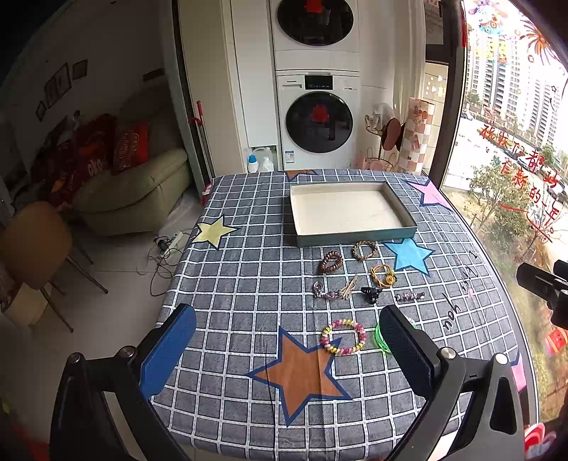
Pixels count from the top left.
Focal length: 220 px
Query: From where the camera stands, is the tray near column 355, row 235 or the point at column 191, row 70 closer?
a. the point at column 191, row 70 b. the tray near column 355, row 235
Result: b
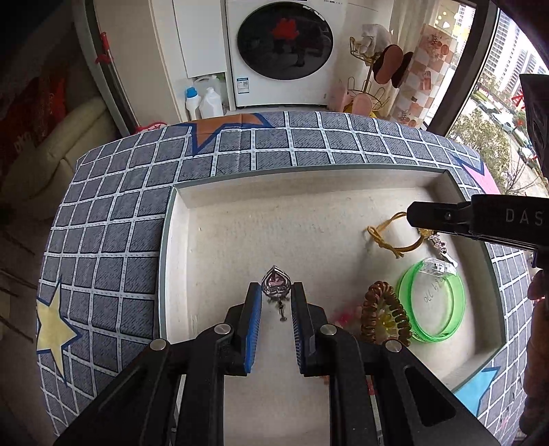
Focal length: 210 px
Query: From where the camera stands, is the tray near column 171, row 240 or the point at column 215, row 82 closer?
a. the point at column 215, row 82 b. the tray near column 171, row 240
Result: b
